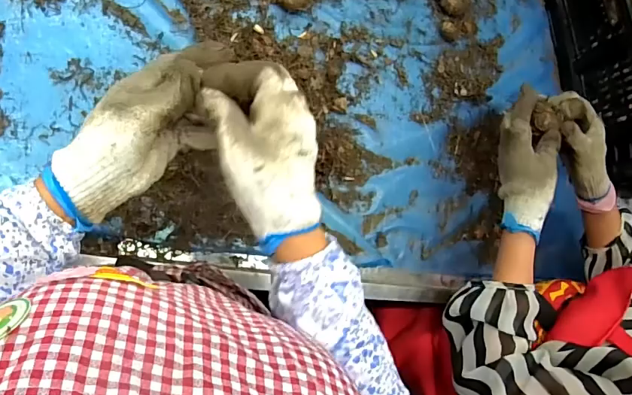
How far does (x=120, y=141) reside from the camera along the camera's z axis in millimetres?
299

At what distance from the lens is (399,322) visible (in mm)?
701

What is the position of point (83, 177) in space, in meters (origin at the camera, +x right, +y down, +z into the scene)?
(-0.161, -0.016, 0.296)

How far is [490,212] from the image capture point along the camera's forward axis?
2.245 feet

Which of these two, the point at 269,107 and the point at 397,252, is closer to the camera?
the point at 269,107

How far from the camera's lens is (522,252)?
51.1 cm

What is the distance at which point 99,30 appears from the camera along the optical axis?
0.496 m

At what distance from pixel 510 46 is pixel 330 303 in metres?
0.647

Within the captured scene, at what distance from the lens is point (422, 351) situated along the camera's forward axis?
2.127ft

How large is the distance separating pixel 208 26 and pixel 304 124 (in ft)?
0.948

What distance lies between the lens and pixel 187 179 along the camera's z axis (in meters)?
0.506

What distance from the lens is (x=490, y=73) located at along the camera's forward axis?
72.2 cm

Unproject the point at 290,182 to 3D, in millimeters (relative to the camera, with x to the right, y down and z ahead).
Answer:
(-18, -10, 327)

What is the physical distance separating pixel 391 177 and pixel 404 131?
0.223 feet

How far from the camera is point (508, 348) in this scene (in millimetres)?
473

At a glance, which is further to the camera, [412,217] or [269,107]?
[412,217]

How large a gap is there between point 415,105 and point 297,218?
1.267 ft

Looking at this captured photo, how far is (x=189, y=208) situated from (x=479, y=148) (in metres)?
0.438

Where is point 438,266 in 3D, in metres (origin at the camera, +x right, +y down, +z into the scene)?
(0.176, 0.091, 0.637)

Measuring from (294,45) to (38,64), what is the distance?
0.322m
